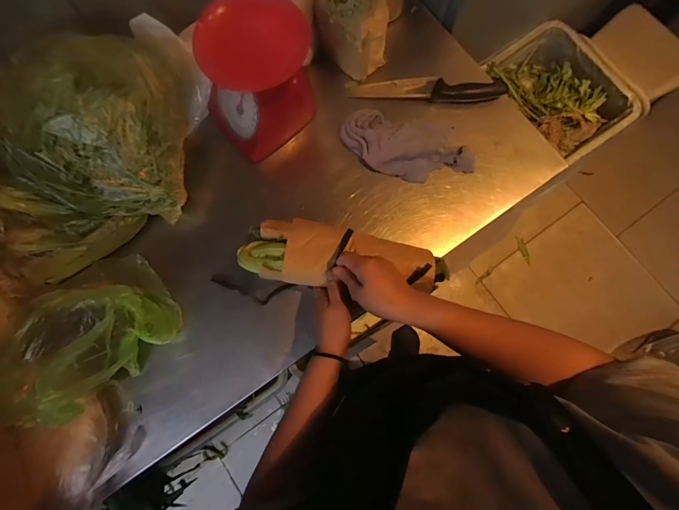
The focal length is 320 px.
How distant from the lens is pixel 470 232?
22.90 inches

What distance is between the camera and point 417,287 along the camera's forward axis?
455 millimetres

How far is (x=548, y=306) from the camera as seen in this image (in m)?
1.41

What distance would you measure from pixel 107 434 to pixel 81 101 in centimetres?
47.9

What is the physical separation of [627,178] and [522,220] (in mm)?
548

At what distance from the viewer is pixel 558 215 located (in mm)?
1453

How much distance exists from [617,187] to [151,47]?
185.1 cm

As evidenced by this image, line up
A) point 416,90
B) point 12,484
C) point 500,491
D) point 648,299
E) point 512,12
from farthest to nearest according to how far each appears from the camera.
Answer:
point 648,299, point 512,12, point 416,90, point 12,484, point 500,491

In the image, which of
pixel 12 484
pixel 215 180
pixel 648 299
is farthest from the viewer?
pixel 648 299

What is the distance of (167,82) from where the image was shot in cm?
50.0

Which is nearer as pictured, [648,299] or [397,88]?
[397,88]

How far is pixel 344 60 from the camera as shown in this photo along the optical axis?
1.992 feet

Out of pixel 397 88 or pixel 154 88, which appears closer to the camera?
pixel 154 88

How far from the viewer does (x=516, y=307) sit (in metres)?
1.41

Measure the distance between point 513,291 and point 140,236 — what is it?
4.625 ft

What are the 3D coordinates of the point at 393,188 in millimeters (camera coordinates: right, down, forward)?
(98, -120, 586)

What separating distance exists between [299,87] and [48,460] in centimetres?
67.1

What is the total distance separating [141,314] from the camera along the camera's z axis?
0.51 m

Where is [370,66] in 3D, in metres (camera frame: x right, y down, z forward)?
(0.059, -0.354, 0.612)

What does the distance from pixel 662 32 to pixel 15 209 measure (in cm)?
176.2

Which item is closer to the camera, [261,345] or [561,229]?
[261,345]

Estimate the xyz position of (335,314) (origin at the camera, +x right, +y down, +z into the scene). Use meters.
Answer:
(-0.005, 0.079, 0.436)

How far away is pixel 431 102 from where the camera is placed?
2.052ft
